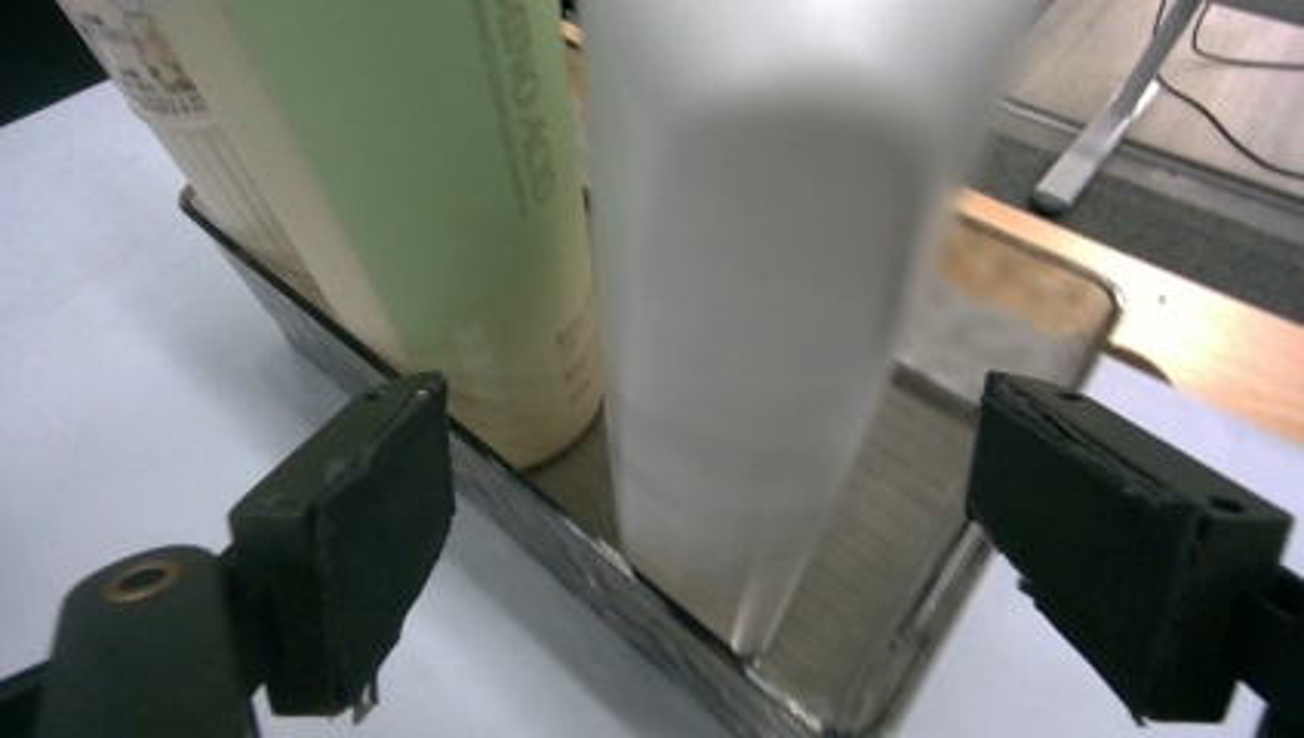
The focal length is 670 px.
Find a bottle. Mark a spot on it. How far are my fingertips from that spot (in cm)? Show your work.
Where the fingertips would meet: pixel (703, 407), depth: about 11.2 cm
Bottle: pixel (392, 106), depth: about 12.2 cm
Ahead = object depth - fingertip depth = 12.2 - 11.2 = 1.0 cm
Right of the fingertips: about -5.6 cm
Down from the fingertips: about -5.4 cm
Distance = sqrt(ahead^2 + right^2 + down^2) = sqrt(1.0^2 + (-5.6)^2 + (-5.4)^2) = 7.8 cm
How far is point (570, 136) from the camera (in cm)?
16.2
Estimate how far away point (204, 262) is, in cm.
31.2
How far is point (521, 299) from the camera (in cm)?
17.4
